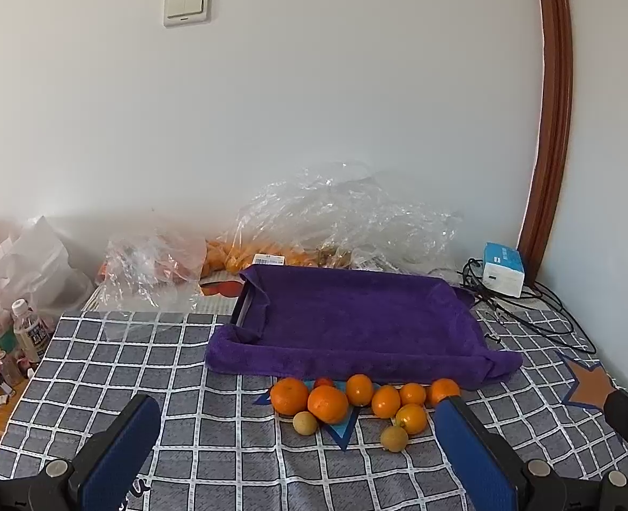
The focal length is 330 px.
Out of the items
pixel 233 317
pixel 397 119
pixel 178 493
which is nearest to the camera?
pixel 178 493

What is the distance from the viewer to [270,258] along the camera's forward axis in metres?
0.572

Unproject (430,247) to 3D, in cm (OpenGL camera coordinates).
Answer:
(22.9, 1.9, -62.6)

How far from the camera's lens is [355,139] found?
24.09 inches

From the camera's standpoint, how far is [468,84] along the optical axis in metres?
0.581

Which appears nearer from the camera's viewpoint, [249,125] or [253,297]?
[253,297]

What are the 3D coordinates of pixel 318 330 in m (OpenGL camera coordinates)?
(0.006, -0.101, -0.442)

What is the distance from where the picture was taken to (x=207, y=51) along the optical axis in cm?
51.5

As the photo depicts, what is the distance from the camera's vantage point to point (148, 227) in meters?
0.628

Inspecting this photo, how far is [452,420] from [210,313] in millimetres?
433

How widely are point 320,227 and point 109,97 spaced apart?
51.1 centimetres

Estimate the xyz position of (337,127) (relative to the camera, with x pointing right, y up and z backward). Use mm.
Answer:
(47, 247, -600)

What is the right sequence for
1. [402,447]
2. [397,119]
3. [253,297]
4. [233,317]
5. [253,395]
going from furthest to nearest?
[397,119], [253,297], [233,317], [253,395], [402,447]

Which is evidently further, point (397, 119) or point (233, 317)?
point (397, 119)

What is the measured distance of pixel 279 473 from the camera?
0.246 metres

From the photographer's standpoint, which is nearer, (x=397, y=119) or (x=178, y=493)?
(x=178, y=493)

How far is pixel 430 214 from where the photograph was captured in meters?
0.579

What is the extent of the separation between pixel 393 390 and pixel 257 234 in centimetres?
37.8

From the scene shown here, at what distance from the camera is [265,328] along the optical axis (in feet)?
1.437

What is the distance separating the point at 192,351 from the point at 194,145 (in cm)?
39.7

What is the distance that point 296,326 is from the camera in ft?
1.466

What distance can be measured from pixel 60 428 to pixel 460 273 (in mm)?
723

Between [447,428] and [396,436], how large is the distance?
219 mm
